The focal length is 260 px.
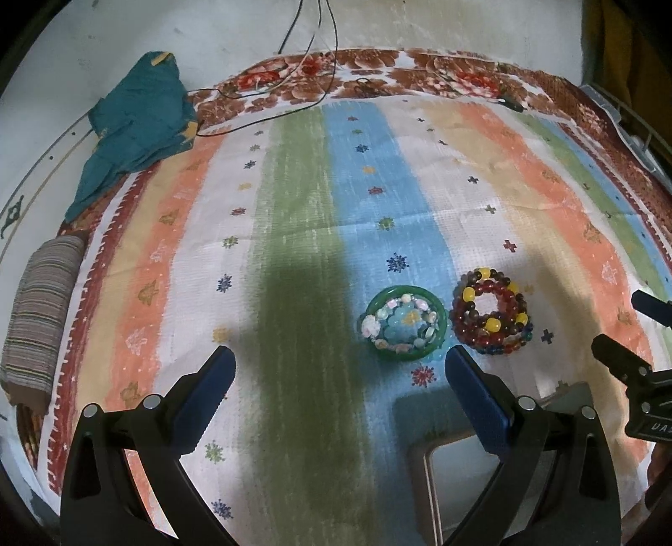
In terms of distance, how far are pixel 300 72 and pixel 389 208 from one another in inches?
25.99

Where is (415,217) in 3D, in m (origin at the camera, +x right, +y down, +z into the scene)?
(0.089, -0.072, 0.294)

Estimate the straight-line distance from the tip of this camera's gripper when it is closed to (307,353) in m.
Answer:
0.099

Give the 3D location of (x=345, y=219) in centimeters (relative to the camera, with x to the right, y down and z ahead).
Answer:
(0.6, -7.0, 30.4)

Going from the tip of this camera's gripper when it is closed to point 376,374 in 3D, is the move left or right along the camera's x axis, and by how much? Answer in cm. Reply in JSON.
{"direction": "right", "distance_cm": 3.1}

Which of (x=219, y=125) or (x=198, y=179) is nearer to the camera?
(x=198, y=179)

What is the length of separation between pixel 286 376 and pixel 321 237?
0.519ft

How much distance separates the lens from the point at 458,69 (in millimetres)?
552

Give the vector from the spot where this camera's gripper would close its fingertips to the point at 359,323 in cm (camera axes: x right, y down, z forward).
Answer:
(1.7, 0.7, 10.3)

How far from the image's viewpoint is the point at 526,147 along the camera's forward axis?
14.93 inches

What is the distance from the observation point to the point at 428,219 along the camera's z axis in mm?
290

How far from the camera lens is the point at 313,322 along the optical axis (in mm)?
237

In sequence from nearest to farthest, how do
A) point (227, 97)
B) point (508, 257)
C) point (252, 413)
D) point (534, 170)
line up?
1. point (252, 413)
2. point (508, 257)
3. point (534, 170)
4. point (227, 97)

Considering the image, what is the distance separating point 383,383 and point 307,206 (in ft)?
0.752

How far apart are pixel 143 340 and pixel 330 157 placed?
37.0 centimetres

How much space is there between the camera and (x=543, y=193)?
30.1 centimetres

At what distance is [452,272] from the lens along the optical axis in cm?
25.1

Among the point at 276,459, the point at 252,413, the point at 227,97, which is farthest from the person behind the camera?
the point at 227,97

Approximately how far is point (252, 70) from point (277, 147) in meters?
0.530

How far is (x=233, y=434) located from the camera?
17.8 centimetres

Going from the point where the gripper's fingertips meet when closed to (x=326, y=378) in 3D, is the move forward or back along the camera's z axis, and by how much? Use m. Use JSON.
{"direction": "forward", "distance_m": 0.075}

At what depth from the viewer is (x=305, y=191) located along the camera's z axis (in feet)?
1.107

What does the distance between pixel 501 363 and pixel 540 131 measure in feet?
2.041

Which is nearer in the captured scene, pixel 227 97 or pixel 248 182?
pixel 248 182

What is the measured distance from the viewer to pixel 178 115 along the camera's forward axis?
0.511m

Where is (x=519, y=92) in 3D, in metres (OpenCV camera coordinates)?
(0.577, -0.596, 0.516)
